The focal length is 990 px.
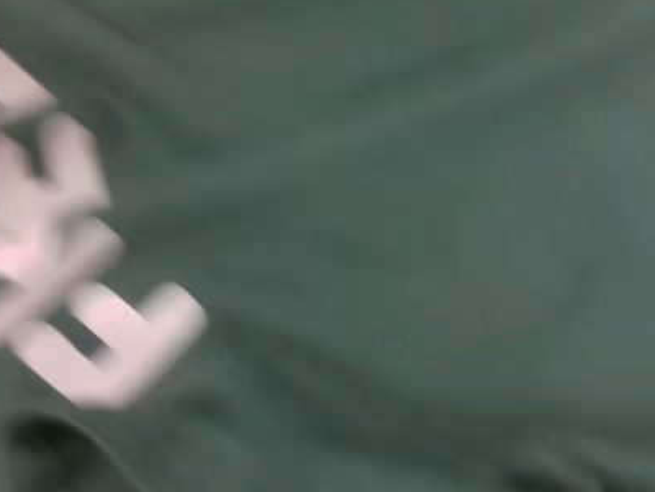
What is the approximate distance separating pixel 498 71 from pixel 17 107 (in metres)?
0.155

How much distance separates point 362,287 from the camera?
1.007 ft

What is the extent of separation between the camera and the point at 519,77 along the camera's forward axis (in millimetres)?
335

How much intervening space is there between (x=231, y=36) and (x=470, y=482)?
163mm

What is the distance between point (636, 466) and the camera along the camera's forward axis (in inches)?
11.49

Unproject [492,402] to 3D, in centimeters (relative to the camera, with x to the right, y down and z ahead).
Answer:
(5.0, 4.8, 29.8)

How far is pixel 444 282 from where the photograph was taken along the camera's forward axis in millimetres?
311

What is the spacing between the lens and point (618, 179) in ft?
1.080

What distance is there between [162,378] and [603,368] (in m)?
0.135

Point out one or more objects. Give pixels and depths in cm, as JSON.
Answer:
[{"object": "blurred lettering", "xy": [18, 263], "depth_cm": 29.3}]

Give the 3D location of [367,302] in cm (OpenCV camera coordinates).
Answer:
(1.2, 1.7, 30.6)

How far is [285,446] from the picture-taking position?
0.932 feet

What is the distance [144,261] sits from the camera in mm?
303

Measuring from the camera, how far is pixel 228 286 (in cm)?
30.3

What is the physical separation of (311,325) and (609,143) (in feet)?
0.393
